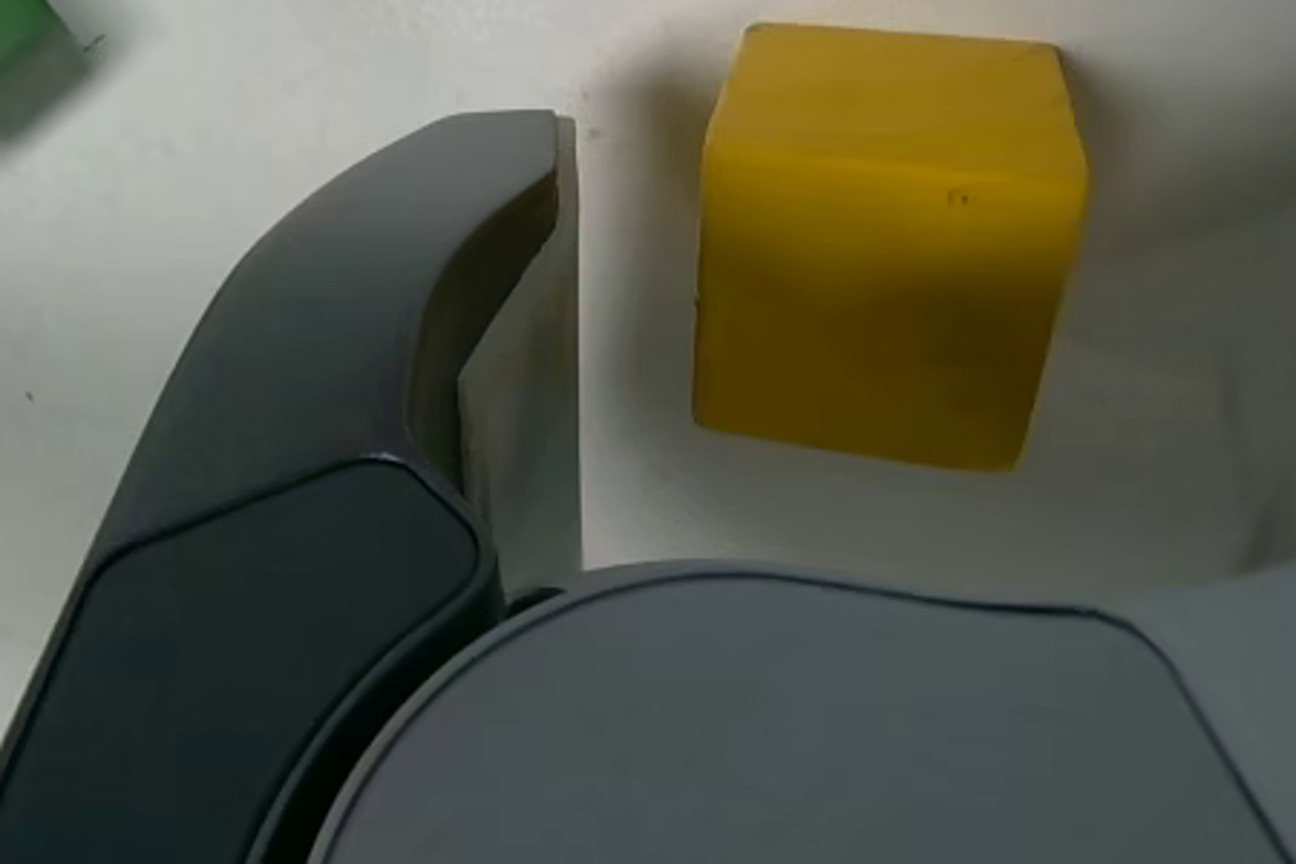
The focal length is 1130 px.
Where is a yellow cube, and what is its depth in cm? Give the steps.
Location: (885, 243)
Opposite edges: (701, 234), (1074, 262)
Apparent size = √((1074 − 701)² + (262 − 234)²) = 374 px
Real size ≈ 3.6 cm
Distance = focal length × real size / apparent size = 1130 × 3.6 / 374 = 10.9 cm
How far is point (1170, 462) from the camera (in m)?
0.164
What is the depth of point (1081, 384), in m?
0.162
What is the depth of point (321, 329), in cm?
8.9
